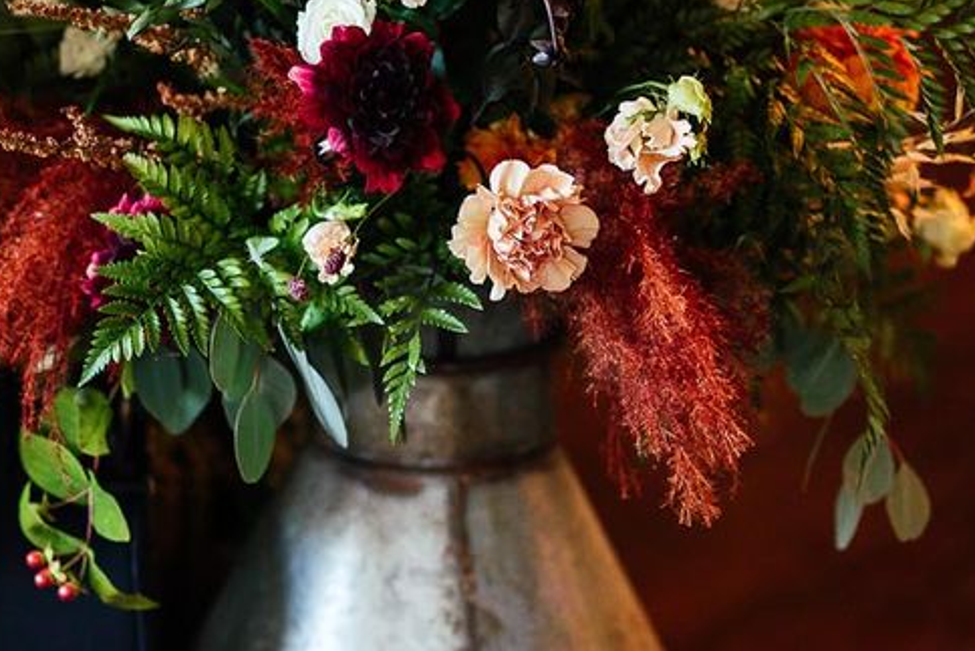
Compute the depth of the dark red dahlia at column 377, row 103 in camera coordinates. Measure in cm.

It's roughly 142.4 cm from the lens.

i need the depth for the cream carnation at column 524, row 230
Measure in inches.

56.2 in from the camera.

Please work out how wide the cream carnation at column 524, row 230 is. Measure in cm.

6.5 cm, roughly.

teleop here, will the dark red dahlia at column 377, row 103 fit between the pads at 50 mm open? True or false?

False

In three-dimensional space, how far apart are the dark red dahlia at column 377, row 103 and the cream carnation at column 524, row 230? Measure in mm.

Approximately 91 mm.

